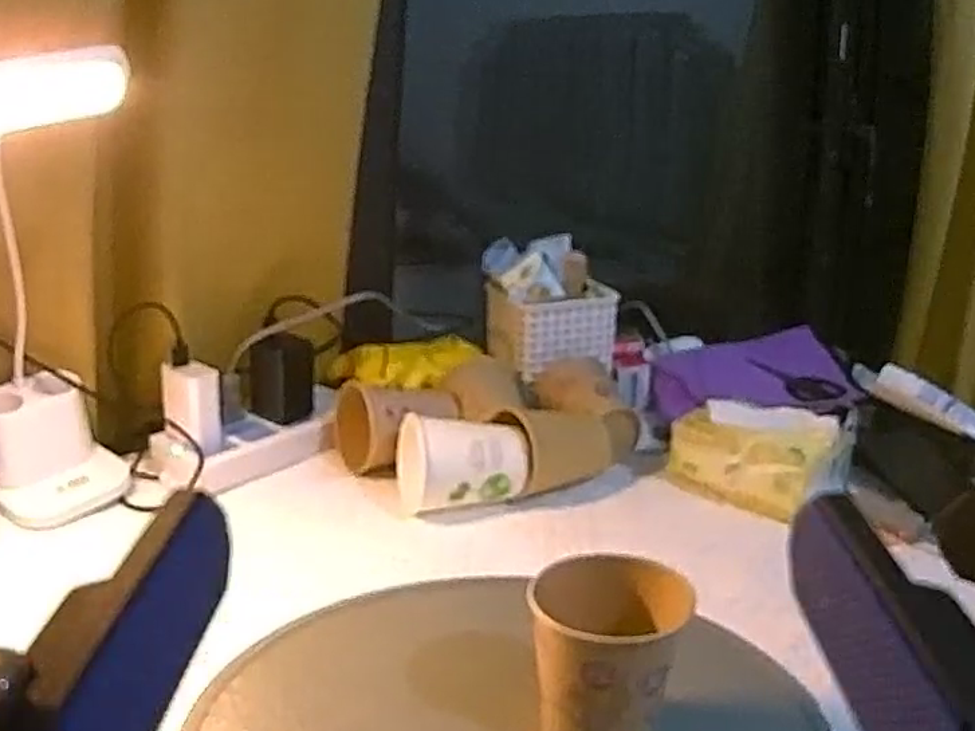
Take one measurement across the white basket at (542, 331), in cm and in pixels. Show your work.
Physical size ≈ 12.0 cm
Opposite edges: (487, 330), (615, 329)
Size in the image = √((615 - 487)² + (330 - 329)²) = 128 px
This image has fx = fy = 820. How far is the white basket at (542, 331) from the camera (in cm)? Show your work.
Distance from the camera = focal length · physical size / size in the image = 820 · 12.0 / 128 = 76.9 cm
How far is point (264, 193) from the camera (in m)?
0.64
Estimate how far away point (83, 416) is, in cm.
56.2
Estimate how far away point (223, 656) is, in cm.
39.7
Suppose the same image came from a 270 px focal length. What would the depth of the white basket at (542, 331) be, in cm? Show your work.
Distance from the camera = focal length · physical size / size in the image = 270 · 12.0 / 128 = 25.3 cm
